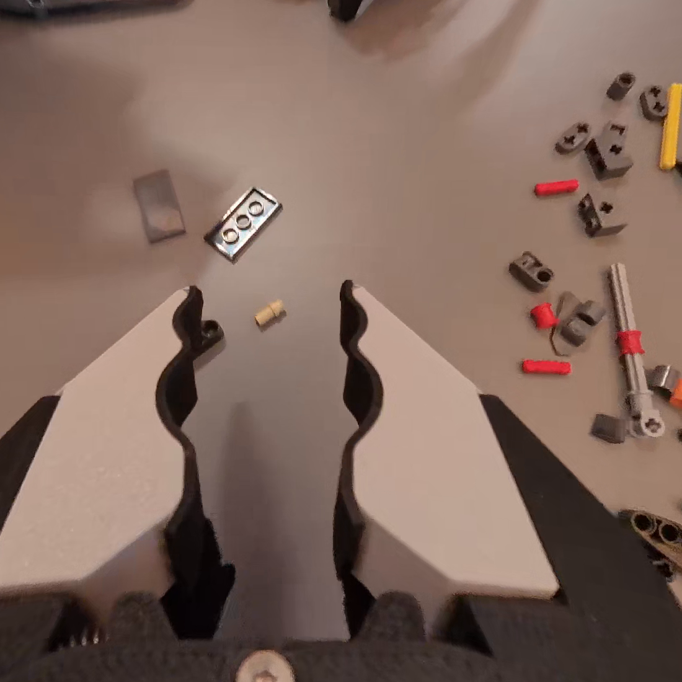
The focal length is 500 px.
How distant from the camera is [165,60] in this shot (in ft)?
0.744

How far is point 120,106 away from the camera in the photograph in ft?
0.717

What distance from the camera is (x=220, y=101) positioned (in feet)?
0.727

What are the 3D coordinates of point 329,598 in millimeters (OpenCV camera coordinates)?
(-7, 85, 168)

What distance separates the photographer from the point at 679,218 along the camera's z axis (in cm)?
21.3

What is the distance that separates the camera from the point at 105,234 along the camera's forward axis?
0.658 feet

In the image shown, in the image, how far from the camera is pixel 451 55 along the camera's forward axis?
0.762 ft

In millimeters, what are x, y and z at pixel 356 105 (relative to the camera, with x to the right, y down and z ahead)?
(3, -105, 223)

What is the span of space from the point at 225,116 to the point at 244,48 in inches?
1.53

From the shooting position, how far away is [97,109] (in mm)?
218

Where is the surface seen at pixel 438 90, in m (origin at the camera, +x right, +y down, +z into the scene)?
(0.039, -0.111, 0.227)

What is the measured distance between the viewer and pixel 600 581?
6.9 centimetres

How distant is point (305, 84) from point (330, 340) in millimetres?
122

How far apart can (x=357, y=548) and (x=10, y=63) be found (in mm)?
279

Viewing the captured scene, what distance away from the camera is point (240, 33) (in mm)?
232
